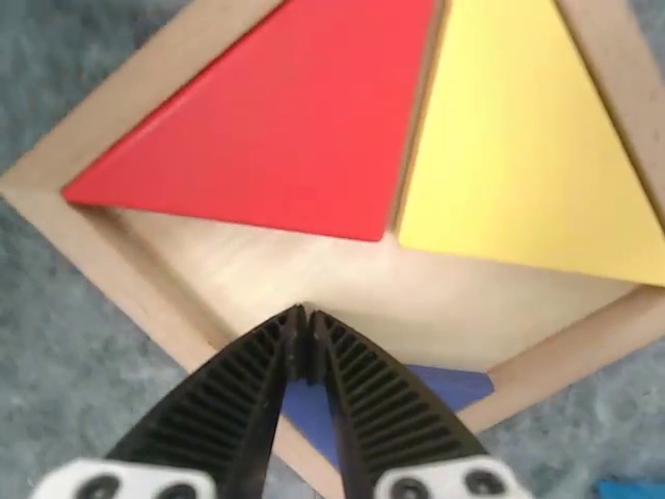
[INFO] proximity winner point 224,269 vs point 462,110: Point 462,110.
